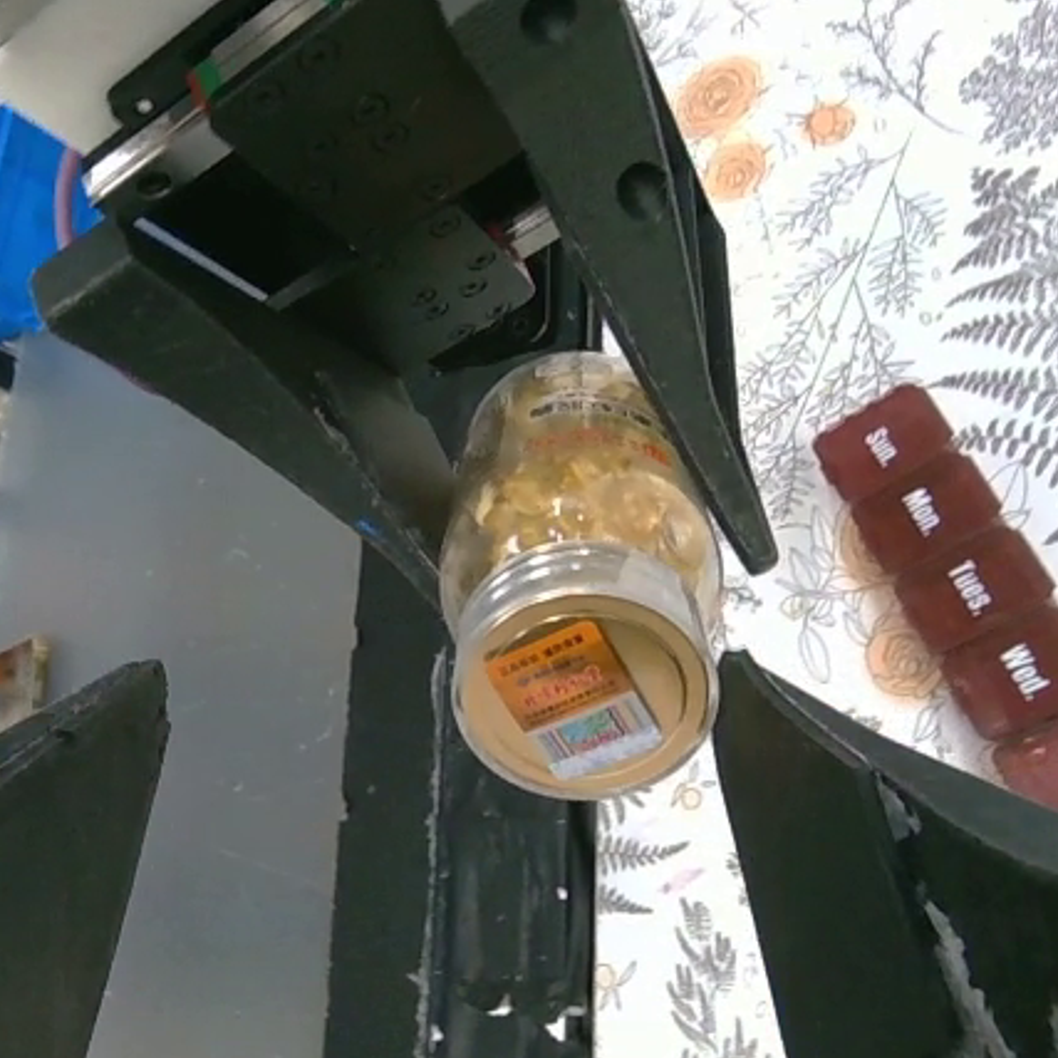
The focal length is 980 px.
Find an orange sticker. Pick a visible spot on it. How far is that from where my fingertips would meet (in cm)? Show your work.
Where the fingertips would meet: at (440, 681), depth ≈ 14.9 cm
Orange sticker: at (561, 675), depth ≈ 14.4 cm
Ahead = object depth − fingertip depth = 14.4 − 14.9 = -0.5 cm
Right of the fingertips ≈ 1.8 cm
Down from the fingertips ≈ -0.2 cm
Distance = √(ahead² + right² + down²) = √((-0.5)² + 1.8² + (-0.2)²) = 1.9 cm
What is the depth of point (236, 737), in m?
0.503
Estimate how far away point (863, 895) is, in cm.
9.5
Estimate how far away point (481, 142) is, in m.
0.168
